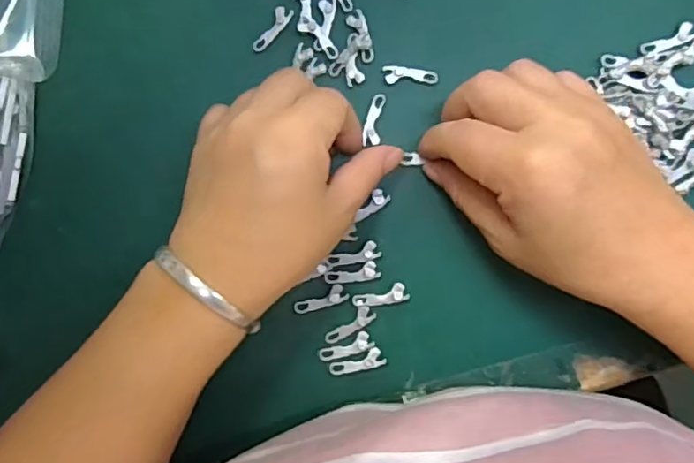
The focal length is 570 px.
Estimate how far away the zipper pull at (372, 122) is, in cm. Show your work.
Opposite edges: (377, 94), (370, 146)
Actual size ≈ 2.8 cm
Size in the image = √((377 - 370)² + (146 - 94)²) = 52 px
Depth = focal length × actual size / size in the image = 570 × 2.8 / 52 = 30.7 cm
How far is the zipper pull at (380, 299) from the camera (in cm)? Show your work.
Opposite edges: (353, 306), (405, 290)
Actual size ≈ 2.8 cm
Size in the image = √((405 - 353)² + (306 - 290)²) = 54 px
Depth = focal length × actual size / size in the image = 570 × 2.8 / 54 = 29.6 cm
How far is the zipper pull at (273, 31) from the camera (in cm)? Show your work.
Opposite edges: (285, 8), (257, 53)
Actual size ≈ 2.9 cm
Size in the image = √((285 - 257)² + (53 - 8)²) = 53 px
Depth = focal length × actual size / size in the image = 570 × 2.9 / 53 = 31.2 cm
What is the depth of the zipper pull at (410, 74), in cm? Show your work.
Opposite edges: (383, 74), (437, 75)
Actual size ≈ 2.9 cm
Size in the image = √((437 - 383)² + (75 - 74)²) = 54 px
Depth = focal length × actual size / size in the image = 570 × 2.9 / 54 = 30.6 cm
